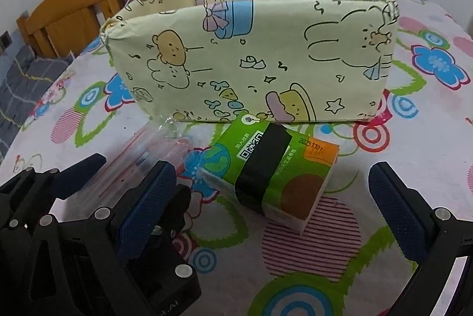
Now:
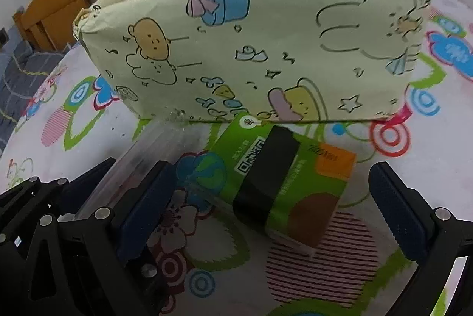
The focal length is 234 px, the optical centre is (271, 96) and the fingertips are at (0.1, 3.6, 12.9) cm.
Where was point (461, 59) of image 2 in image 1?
[442, 69]
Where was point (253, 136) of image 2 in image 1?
[252, 130]
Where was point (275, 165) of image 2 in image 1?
[271, 153]
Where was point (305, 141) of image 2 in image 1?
[296, 135]
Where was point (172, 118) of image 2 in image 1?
[182, 118]
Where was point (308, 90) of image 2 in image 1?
[299, 94]
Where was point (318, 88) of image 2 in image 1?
[307, 92]
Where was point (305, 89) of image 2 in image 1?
[296, 92]
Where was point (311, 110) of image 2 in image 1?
[301, 112]
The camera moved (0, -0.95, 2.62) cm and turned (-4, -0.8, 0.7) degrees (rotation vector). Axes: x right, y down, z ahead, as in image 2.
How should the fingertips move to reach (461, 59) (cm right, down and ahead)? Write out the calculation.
Same point in image 1: (442, 69)
Lens distortion: too large to triangulate
Estimated depth ≈ 18.2 cm
Right of the camera ≈ 19.8 cm
Down from the camera ≈ -3.9 cm
Offset = (right, down, depth) − fingertips = (19.8, -3.9, 18.2) − (0.1, 3.6, 12.9) = (19.7, -7.5, 5.3) cm
Between the fingers? no
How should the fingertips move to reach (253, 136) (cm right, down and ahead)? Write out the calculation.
Same point in image 1: (252, 130)
Lens distortion: small
With the camera's turn undone = (252, 130) rotated by (4, 0.8, -0.7) degrees = (256, 114)
Disparity in y = 114 − 136 = -22 px
Pixels from centre = 114 − 96 = 18 px
Depth = (focal length × move down − pixels from centre × move ahead) / disparity = (234 × (-0.95) − 18 × 2.62) / (-22) = (-222.3 − 47.16) / (-22) = -269.46 / (-22) = 12.2 cm
Right of the camera = (x − centre x) × depth / focal length = (253 − 271) × 12.2 / 234 = -0.9 cm
Down from the camera = (y − centre y) × depth / focal length = (136 − 96) × 12.2 / 234 = 2.1 cm
Offset = (right, down, depth) − fingertips = (-0.9, 2.1, 12.2) − (0.1, 3.6, 12.9) = (-1.0, -1.5, -0.7) cm
Between the fingers? maybe
